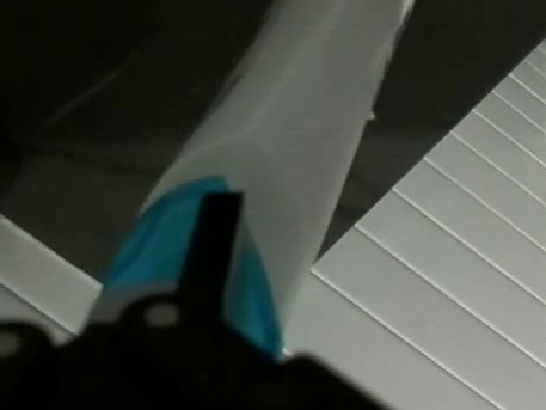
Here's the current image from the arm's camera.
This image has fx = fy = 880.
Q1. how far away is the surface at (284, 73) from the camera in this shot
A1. Approx. 22.3 centimetres.

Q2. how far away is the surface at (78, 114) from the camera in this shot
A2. Approx. 43.6 centimetres.

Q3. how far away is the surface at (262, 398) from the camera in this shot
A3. Approx. 9.2 centimetres.

